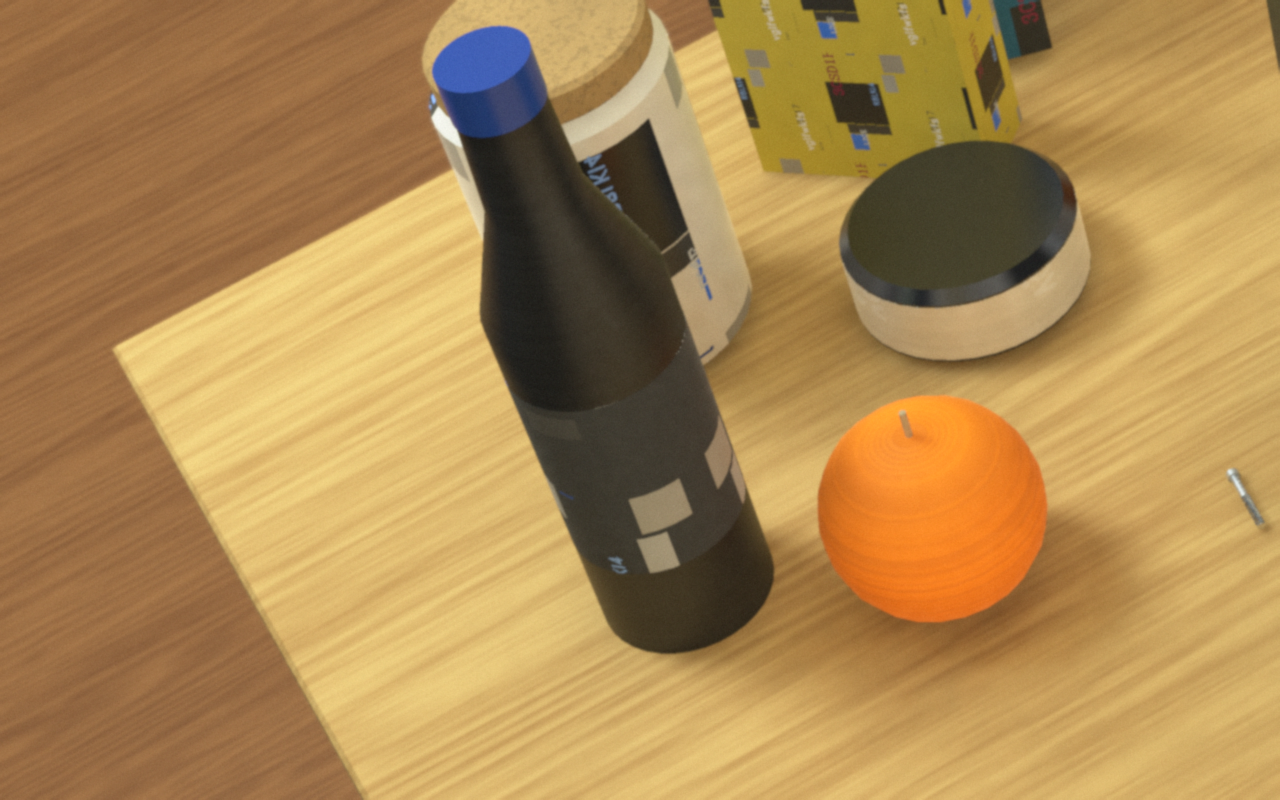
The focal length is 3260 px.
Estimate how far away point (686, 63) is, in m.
1.303
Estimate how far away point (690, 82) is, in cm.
129.3
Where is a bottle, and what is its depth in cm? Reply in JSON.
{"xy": [602, 367], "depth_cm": 98.7}
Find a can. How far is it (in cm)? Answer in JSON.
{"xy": [965, 251], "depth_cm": 112.4}
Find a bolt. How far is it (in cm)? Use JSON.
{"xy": [1245, 497], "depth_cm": 105.1}
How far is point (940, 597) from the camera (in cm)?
101.9
